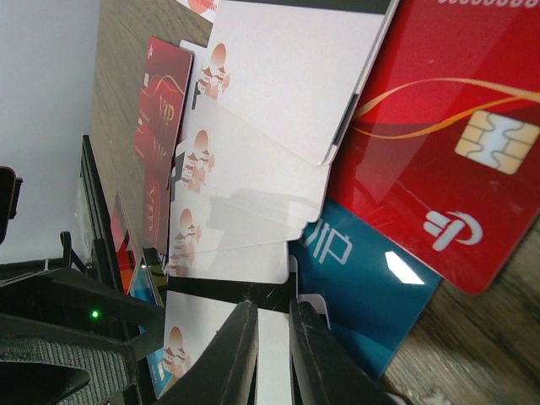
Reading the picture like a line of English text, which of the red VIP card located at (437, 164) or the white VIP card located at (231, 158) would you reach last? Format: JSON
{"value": "the red VIP card"}
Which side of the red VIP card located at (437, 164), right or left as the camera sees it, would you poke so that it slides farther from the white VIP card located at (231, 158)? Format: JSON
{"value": "left"}
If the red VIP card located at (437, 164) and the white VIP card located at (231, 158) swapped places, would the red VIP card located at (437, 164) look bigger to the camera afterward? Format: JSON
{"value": "no"}
